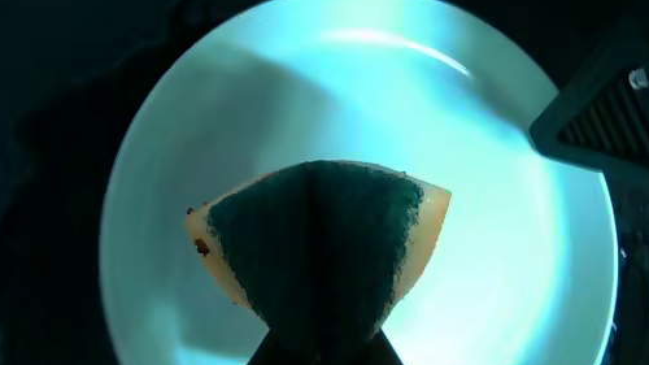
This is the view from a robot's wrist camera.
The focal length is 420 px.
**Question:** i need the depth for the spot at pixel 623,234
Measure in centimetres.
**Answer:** Approx. 19.2 cm.

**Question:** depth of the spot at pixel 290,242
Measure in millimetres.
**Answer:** Approx. 78 mm.

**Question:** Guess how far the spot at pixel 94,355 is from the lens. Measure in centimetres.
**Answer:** Approx. 14.4 cm.

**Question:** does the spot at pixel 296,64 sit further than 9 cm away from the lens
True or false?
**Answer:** True.

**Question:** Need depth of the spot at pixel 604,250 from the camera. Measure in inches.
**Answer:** Approx. 6.9 in.

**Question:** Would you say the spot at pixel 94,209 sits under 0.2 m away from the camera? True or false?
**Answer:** True.

